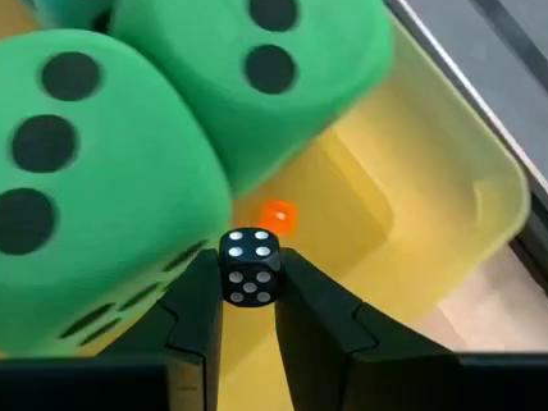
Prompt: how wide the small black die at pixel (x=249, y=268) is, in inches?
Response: About 0.5 in.

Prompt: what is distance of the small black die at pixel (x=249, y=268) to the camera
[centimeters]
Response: I'd say 9.6 cm.

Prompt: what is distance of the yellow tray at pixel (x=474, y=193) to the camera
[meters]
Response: Around 0.218 m.

